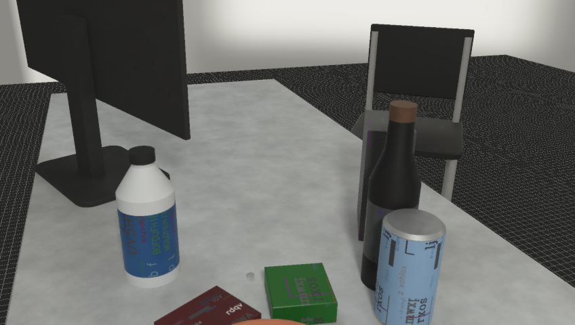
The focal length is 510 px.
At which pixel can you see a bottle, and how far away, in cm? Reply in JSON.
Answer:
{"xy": [148, 222], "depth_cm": 59.1}

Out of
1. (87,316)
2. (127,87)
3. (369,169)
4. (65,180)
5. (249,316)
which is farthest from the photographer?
(65,180)

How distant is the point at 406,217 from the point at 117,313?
341mm

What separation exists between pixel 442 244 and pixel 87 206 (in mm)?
554

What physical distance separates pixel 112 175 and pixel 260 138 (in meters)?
0.341

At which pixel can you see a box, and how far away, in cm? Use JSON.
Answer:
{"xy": [300, 294], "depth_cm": 57.4}

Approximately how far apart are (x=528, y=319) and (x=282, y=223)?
355 mm

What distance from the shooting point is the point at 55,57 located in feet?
3.072

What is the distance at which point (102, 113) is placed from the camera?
127.0 centimetres

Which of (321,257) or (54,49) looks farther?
(54,49)

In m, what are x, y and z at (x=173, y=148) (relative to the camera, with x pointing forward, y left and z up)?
(1.058, 0.235, 0.029)

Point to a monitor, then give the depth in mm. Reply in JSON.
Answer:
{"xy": [112, 71], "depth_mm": 780}

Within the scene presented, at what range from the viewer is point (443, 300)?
2.014 ft

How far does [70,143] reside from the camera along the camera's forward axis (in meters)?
1.072

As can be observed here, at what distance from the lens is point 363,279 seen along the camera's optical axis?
641 mm

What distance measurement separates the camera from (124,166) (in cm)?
94.1

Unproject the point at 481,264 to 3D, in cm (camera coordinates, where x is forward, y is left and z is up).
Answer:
(68.6, -26.0, -13.7)

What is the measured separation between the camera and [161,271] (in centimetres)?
62.1

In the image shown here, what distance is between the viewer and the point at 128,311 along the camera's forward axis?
0.585m

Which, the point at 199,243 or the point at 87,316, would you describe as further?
the point at 199,243
